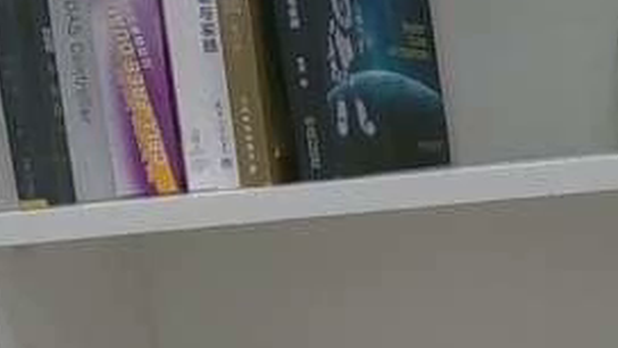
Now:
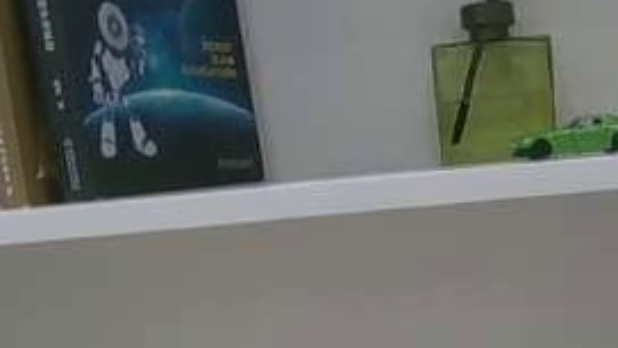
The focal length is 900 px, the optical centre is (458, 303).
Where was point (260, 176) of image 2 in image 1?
[447, 158]
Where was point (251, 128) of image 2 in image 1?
[440, 110]
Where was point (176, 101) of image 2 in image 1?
[385, 81]
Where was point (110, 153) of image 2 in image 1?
[343, 132]
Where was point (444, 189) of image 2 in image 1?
out of view
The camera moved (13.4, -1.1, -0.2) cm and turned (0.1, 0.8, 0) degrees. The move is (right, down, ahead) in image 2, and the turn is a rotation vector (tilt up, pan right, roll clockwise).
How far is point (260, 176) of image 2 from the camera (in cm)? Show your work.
Match in image 1: (447, 158)
Lens distortion: small
Without the rotation = (447, 158) rotated by (-0.1, -0.8, 0) degrees = (434, 160)
Parallax in x = 434 - 260 = 174 px
Pixels from centre = 434 - 458 = -24 px
Depth = (focal length · move right - pixels from centre · move ahead) / parallax = (900 · 13.4 - (-24) · (-0.2)) / 174 = (12060 - 4.8) / 174 = 12055.2 / 174 = 69.3 cm
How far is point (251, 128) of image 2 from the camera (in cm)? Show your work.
Match in image 1: (440, 110)
Lens distortion: small
Without the rotation = (440, 110) rotated by (-0.1, -0.8, 0) degrees = (427, 112)
Parallax in x = 427 - 251 = 176 px
Pixels from centre = 427 - 458 = -31 px
Depth = (focal length · move right - pixels from centre · move ahead) / parallax = (900 · 13.4 - (-31) · (-0.2)) / 176 = (12060 - 6.2) / 176 = 12053.8 / 176 = 68.5 cm
